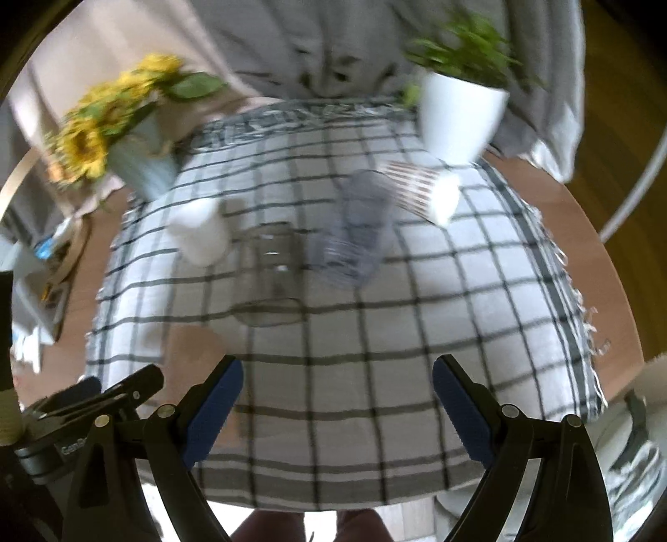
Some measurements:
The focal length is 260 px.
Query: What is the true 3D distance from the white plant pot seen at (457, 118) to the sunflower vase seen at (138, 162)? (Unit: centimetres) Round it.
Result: roughly 50 cm
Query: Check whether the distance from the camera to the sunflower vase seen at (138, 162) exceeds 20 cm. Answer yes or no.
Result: yes
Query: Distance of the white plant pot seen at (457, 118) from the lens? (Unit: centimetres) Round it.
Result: roughly 28 cm
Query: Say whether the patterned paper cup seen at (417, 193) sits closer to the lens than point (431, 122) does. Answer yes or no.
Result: yes
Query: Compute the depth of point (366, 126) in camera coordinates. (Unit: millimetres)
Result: roughly 419 mm
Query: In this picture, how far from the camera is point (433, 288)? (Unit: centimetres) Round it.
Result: roughly 26 cm
